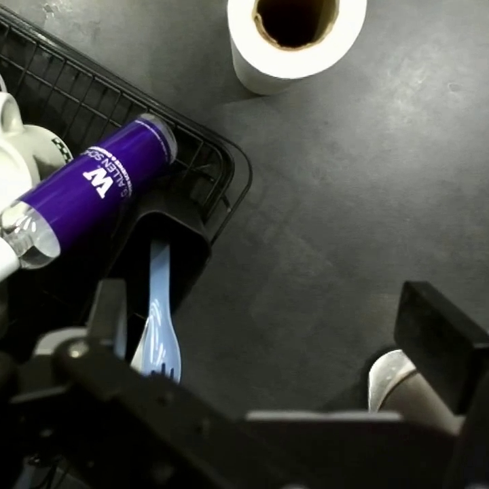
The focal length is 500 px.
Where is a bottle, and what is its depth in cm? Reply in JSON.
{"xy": [57, 211], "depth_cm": 30.6}
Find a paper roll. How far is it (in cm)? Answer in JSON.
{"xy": [293, 34], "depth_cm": 27.2}
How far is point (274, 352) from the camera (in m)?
0.506
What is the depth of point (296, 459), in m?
0.078
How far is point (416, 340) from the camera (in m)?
0.148
